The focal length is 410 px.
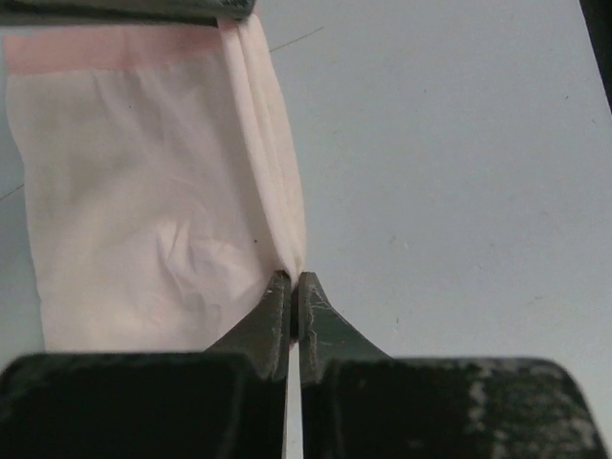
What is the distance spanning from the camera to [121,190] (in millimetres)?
187

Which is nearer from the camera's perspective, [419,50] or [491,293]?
[419,50]

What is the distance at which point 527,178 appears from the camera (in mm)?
175

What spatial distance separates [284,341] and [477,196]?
12.8cm

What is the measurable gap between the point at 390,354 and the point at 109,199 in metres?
0.152

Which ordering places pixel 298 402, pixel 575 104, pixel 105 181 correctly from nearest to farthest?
pixel 298 402 < pixel 575 104 < pixel 105 181

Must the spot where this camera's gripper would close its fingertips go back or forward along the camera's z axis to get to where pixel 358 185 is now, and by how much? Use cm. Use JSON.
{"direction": "forward", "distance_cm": 3.3}

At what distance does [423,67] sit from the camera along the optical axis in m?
0.169

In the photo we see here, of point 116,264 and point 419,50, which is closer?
point 419,50

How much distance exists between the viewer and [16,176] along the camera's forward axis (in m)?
0.195

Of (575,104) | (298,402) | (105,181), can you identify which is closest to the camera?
(298,402)

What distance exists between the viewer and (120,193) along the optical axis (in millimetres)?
187

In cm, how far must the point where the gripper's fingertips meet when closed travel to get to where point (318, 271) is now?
4.5

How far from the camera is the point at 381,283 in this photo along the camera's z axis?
0.629 ft

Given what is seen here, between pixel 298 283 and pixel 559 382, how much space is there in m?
0.099

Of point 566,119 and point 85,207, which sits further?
point 85,207

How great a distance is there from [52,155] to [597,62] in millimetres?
247

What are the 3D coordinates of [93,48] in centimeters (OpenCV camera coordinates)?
(-9.3, -7.9, 17.7)

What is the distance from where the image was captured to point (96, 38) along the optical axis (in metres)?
0.176

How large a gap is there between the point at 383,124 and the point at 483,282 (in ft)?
0.277

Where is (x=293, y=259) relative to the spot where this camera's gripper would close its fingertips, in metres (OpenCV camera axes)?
(-0.002, -0.008, 0.005)

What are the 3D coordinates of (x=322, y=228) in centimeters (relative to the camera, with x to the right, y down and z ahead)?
(0.8, -0.1, 18.8)

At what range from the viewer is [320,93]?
0.175m

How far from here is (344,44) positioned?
0.170 meters

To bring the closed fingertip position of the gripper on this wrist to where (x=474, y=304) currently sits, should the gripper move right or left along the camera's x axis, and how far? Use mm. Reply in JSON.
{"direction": "right", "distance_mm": 81}

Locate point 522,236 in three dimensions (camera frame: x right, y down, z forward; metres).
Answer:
(0.095, 0.003, 0.181)

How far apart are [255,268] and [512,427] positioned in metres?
0.143
